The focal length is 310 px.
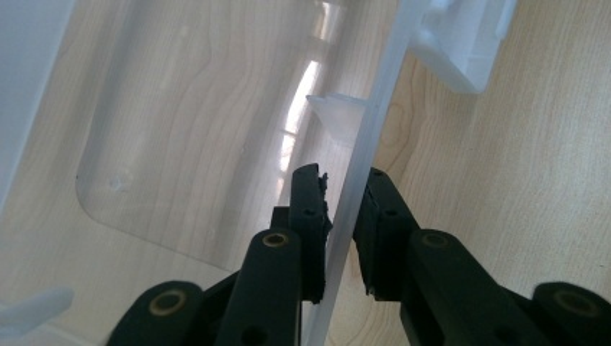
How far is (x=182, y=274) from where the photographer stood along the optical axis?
194 mm

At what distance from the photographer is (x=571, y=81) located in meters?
0.164

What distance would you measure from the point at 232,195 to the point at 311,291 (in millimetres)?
123

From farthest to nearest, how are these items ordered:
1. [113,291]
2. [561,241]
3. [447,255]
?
[113,291]
[561,241]
[447,255]

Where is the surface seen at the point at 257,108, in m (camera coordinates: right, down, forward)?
(-0.030, -0.040, 0.193)

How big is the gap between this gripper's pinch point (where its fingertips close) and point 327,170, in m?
0.071

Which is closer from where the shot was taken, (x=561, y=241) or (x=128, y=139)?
(x=561, y=241)

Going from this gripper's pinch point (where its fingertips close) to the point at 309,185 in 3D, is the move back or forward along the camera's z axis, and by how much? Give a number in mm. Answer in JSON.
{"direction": "back", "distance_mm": 18}

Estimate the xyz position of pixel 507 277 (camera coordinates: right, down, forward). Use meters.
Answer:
(0.107, 0.055, 0.164)

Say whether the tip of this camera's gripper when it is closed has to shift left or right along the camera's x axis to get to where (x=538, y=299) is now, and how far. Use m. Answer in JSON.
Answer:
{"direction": "right", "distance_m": 0.033}

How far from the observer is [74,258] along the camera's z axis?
0.207 meters

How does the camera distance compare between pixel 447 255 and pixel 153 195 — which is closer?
pixel 447 255

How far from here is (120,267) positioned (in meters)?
0.201

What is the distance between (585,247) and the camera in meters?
0.159

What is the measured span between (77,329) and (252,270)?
214mm

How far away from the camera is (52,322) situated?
0.207 m

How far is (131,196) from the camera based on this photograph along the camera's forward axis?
0.667 ft

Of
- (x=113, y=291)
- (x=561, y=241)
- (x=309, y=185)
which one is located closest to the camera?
(x=309, y=185)

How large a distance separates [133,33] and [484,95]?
22.5 cm

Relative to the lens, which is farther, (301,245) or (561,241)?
(561,241)

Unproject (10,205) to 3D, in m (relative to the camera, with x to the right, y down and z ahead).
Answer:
(-0.205, 0.022, 0.216)

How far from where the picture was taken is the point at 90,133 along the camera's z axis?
211mm

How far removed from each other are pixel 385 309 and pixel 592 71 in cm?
16.7

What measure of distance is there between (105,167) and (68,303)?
0.093m

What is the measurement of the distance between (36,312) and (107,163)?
10.8 cm

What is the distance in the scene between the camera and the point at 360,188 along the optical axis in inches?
3.41

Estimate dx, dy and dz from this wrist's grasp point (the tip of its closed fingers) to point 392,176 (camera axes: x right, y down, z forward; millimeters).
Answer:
(39, -6, 63)
